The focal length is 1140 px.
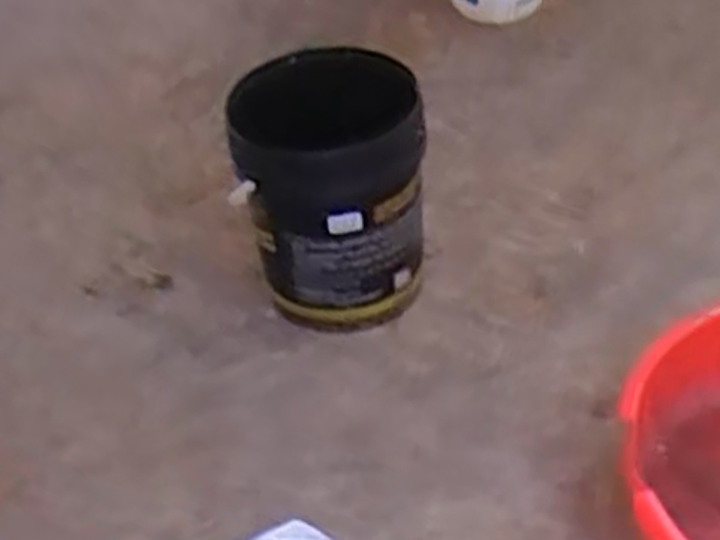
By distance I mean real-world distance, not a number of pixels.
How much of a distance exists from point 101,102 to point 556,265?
1.013 metres

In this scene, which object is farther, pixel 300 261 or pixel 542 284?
pixel 542 284

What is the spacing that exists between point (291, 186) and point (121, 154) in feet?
2.150

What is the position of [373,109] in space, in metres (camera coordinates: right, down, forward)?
(0.020, -0.233, 1.656)

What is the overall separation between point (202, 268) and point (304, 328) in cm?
22.8

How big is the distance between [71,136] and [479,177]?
82.4 centimetres

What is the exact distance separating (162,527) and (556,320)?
26.30 inches

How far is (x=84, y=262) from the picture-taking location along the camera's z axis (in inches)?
77.41

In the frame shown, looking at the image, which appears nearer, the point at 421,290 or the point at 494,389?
the point at 494,389

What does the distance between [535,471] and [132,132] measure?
1.076 m

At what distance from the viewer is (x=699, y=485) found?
152.7cm

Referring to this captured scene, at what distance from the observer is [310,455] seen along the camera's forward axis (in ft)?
5.236

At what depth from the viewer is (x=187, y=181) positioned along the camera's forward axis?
207.5 cm

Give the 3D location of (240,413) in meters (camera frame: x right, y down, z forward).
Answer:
(-0.172, 0.207, 1.659)

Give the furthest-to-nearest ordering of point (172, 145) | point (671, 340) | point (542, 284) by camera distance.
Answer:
point (172, 145), point (542, 284), point (671, 340)

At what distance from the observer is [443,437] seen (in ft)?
5.245

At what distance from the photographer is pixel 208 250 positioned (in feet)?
6.340

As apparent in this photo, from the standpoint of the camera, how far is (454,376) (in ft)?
5.523

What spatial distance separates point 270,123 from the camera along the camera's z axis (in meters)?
1.637

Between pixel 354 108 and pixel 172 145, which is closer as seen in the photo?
pixel 354 108

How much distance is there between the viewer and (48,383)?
1.766 meters

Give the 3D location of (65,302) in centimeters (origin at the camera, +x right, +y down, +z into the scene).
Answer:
(-48.3, 5.4, 188.9)

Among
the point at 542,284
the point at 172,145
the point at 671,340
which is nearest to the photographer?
the point at 671,340
